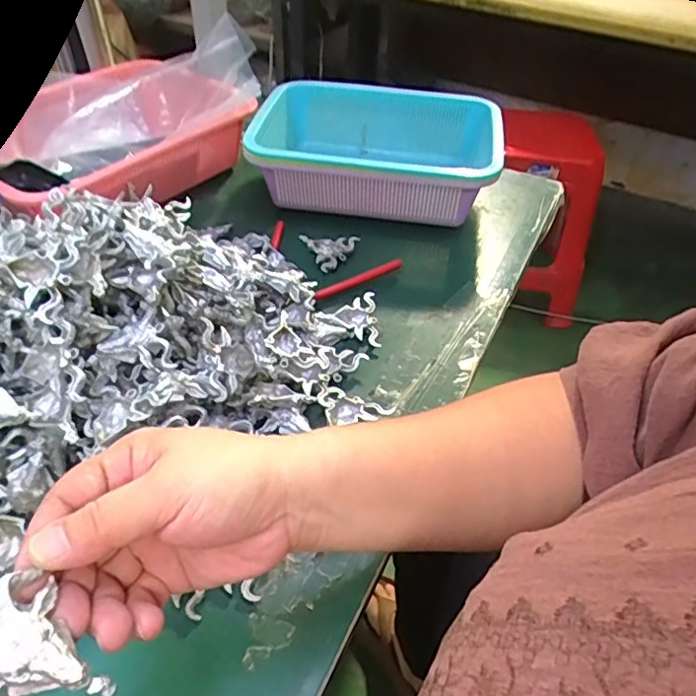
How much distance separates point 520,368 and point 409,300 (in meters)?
0.983

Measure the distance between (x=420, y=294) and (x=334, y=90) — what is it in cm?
28.2

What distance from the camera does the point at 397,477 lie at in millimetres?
271

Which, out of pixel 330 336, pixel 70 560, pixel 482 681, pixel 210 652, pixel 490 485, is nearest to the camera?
pixel 482 681

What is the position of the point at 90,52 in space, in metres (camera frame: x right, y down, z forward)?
(-0.305, -0.350, 0.676)

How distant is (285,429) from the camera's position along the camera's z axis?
0.415m

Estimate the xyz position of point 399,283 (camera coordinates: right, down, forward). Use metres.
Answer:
(0.051, -0.064, 0.563)

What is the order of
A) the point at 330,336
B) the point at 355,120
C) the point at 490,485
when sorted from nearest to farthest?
the point at 490,485, the point at 330,336, the point at 355,120

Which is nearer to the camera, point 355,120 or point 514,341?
point 355,120

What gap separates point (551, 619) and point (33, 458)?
30.0cm

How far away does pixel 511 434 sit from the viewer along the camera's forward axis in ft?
0.983

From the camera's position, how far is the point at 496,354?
1.429m

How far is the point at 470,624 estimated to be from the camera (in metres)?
0.206

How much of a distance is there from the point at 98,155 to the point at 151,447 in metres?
0.472

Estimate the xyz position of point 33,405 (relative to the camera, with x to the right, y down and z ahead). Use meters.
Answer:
(-0.192, 0.035, 0.348)

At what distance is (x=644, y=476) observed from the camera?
8.89 inches

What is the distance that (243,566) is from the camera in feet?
0.823

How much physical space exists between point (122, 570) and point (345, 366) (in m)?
0.247

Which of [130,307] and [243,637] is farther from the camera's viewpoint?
[130,307]

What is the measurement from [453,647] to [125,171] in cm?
52.3

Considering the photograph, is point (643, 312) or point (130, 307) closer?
point (130, 307)

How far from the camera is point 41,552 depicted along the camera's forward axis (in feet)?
0.705

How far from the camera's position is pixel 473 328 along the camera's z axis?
0.507 metres
